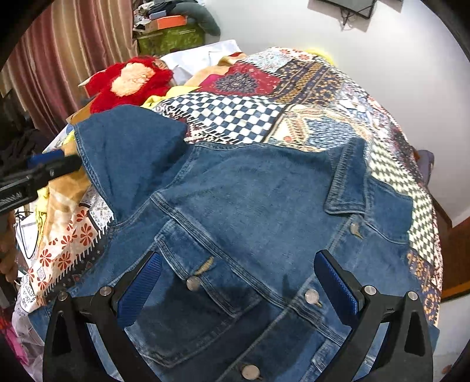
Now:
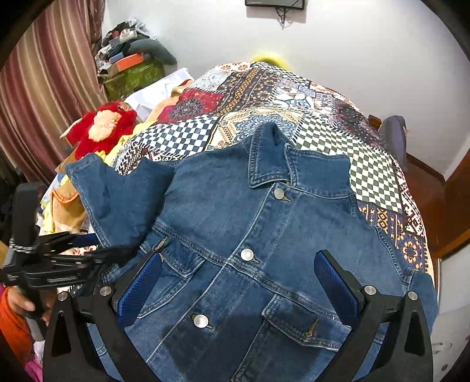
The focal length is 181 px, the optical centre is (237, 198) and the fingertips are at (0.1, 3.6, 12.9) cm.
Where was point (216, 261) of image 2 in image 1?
[276, 301]
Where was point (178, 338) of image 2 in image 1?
out of view
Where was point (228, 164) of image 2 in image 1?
[304, 172]
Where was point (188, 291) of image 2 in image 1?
[235, 335]
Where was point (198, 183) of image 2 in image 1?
[261, 186]
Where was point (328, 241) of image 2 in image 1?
[382, 286]
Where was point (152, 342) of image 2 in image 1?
out of view
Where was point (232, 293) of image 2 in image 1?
[288, 340]
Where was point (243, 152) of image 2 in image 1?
[327, 165]
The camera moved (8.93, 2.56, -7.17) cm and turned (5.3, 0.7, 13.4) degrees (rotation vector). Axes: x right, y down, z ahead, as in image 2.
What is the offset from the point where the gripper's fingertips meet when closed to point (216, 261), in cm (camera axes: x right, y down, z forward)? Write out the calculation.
Same point in image 1: (276, 301)
Lens distortion: too large to triangulate
Estimated depth ~ 22.3 cm
Right of the camera ~ -2.6 cm
Down from the camera ~ 8.1 cm
From the fingertips = (right, down, depth) - fingertips = (-2.6, 8.1, 22.3) - (0.1, 3.6, 12.9) = (-2.7, 4.5, 9.4) cm
Between the fingers? no
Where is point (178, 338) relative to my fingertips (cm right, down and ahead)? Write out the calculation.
Same point in image 1: out of view, so can't triangulate
Estimated depth ~ 14.6 cm
Right of the camera ~ -6.4 cm
Down from the camera ~ 15.2 cm
From the fingertips = (right, down, depth) - fingertips = (-6.4, 15.2, 14.6) - (0.1, 3.6, 12.9) = (-6.5, 11.6, 1.7) cm
Between the fingers? no
